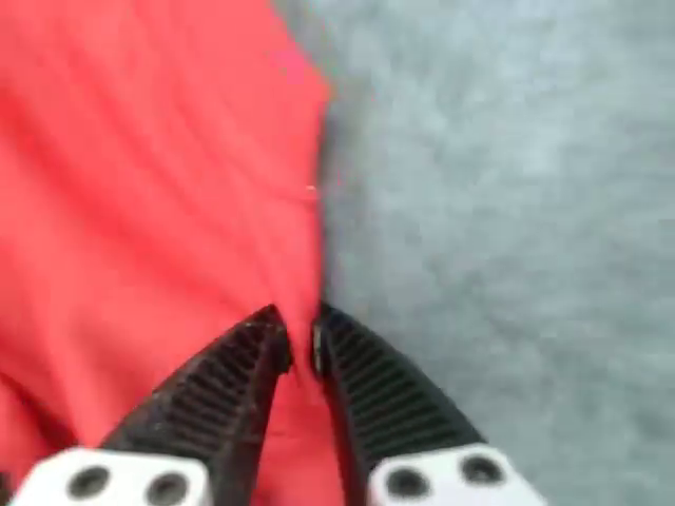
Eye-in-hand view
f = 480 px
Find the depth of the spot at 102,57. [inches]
4.4

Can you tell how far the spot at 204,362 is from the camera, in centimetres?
10.1

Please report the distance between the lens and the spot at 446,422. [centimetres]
8.9

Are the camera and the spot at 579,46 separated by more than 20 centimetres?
No

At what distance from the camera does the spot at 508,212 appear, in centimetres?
11.9

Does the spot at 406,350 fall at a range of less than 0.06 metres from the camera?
No

